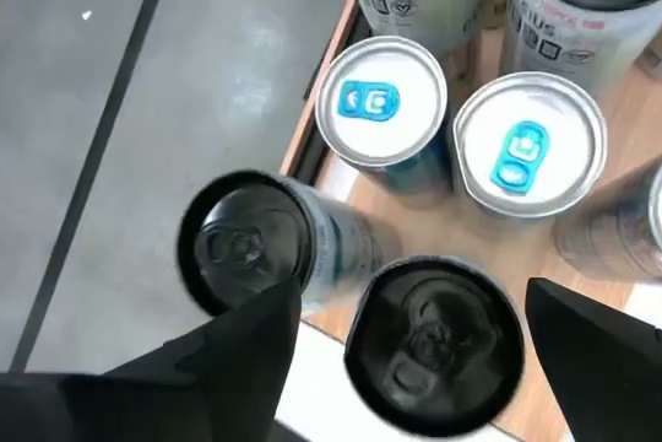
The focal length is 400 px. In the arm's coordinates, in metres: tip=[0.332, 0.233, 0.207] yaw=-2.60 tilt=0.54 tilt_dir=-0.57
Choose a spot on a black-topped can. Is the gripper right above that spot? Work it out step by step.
Black-topped can: pixel (433, 338)
Where the gripper would land: (418, 291)
Error right in the image ≈ 0.004 m
Error up in the image ≈ -0.014 m
Image right, in the arm's axes = (cos(yaw), sin(yaw)) = (cos(-2.60), sin(-2.60)) = (-0.857, -0.516)
Image up, in the arm's axes = (-sin(yaw), cos(yaw)) = (0.516, -0.857)
Move = error right · image right + error up · image up = 0.004 · (-0.857, -0.516) + (-0.014) · (0.516, -0.857) = (-0.011, 0.010) m
Goal = tip + move = (0.332, 0.233) + (-0.011, 0.010) = (0.321, 0.243) m
Length of the move = √((-0.011)² + 0.010²) = 0.015 m
Lined up (within 0.02 m)? 0.015 < 0.02, so yes
